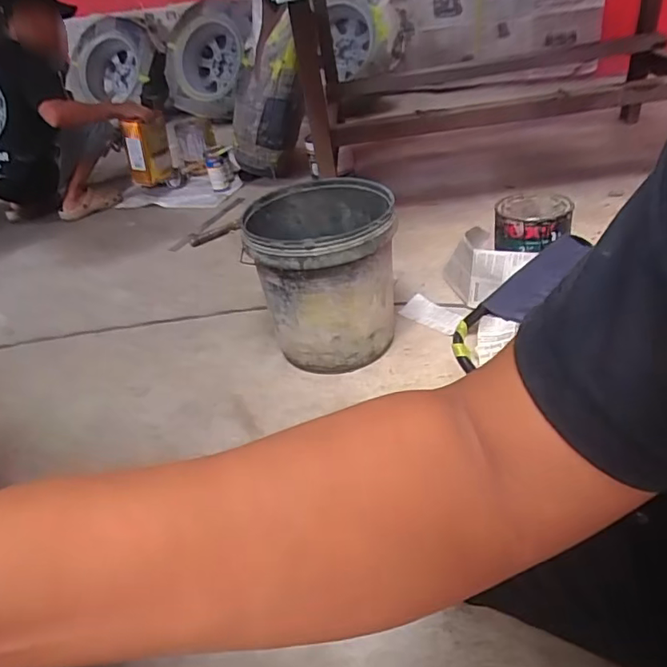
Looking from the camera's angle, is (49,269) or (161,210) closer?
(49,269)

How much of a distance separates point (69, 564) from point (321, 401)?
0.932 m

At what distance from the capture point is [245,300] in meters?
1.403

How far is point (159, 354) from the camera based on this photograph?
49.75 inches

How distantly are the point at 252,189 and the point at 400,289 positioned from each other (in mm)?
1050

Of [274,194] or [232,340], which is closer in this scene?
[274,194]

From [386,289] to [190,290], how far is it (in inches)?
26.56

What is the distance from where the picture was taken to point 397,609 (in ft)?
0.675

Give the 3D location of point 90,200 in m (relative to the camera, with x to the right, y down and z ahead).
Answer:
(-0.949, -0.521, 2.072)

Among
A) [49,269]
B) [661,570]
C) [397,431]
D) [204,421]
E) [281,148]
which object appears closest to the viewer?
[397,431]

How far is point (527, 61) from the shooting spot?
1.989 metres

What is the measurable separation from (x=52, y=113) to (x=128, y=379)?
993mm

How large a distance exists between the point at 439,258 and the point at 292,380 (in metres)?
0.607

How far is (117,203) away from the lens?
7.051 ft

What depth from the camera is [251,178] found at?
85.04 inches

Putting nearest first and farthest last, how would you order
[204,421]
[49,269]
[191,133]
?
[204,421] → [49,269] → [191,133]

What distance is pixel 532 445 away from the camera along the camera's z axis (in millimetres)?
212

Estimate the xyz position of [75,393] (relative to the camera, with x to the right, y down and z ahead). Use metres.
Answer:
(-0.567, 0.131, 1.164)

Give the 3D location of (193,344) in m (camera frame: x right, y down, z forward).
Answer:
(-0.339, 0.026, 1.278)

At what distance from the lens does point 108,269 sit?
1655mm

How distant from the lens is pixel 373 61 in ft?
8.317

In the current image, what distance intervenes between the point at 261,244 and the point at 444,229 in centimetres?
83.1

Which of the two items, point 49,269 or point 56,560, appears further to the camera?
point 49,269
